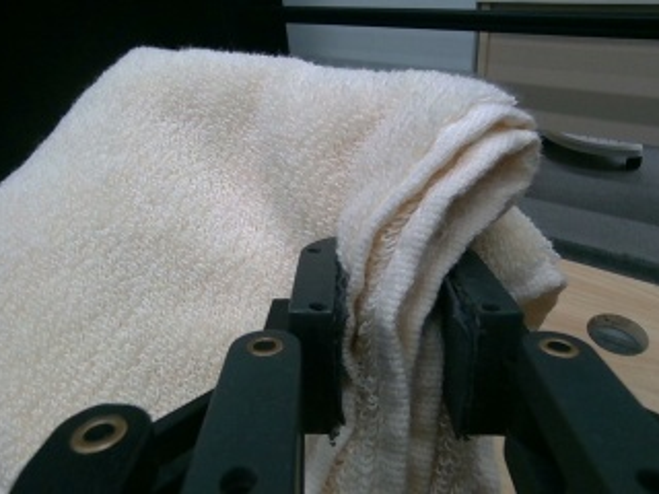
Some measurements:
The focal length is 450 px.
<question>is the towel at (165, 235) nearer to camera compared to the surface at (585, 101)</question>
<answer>Yes</answer>
